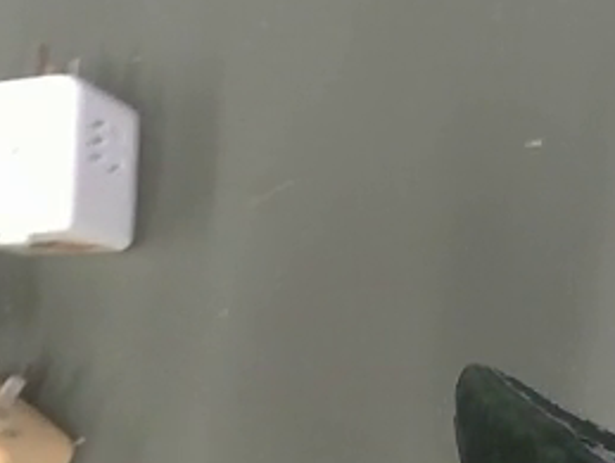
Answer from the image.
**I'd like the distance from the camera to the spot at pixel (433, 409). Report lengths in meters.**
0.322 m.

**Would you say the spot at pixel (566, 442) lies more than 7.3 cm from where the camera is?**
Yes.

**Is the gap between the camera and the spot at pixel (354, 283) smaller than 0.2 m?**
No.

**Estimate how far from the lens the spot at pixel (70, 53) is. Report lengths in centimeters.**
39.7 cm.

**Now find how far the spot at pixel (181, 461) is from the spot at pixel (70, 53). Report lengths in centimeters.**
18.0 cm.

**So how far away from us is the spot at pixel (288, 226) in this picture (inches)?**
13.8 in.

